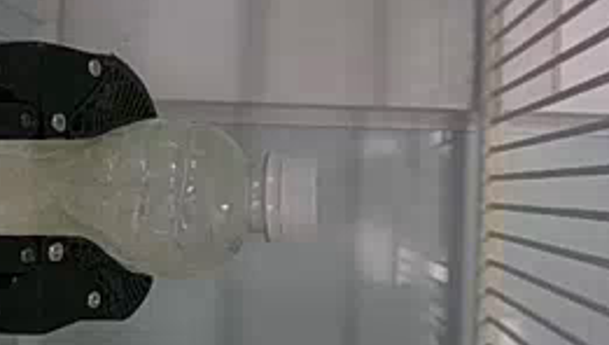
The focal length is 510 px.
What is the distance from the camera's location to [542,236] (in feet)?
1.087

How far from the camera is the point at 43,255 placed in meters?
0.157

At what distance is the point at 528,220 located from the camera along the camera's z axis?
333 mm

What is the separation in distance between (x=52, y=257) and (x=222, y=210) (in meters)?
0.056

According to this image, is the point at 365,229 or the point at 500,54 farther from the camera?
the point at 365,229

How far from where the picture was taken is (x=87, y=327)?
0.335 m

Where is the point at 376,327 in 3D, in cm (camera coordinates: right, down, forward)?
(4.8, 10.4, 33.5)

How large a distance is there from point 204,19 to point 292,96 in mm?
74

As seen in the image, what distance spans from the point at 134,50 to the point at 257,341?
20.6cm

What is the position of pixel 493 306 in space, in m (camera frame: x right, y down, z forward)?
(0.113, 0.081, 0.299)

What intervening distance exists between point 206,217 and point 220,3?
19.0cm

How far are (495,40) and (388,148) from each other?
9.2cm

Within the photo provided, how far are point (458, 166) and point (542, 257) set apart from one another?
3.25 inches

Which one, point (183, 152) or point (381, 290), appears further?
point (381, 290)

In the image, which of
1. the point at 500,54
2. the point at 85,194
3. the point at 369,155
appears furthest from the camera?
the point at 369,155

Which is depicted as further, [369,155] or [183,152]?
[369,155]

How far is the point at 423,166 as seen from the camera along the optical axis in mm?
334

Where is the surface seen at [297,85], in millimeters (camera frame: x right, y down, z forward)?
(-4, -55, 321)

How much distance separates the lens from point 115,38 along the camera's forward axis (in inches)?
12.77

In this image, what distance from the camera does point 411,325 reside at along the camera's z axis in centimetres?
33.4

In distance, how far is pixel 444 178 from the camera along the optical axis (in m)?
0.334

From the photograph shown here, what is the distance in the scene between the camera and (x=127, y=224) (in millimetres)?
175

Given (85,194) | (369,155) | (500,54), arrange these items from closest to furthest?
1. (85,194)
2. (500,54)
3. (369,155)
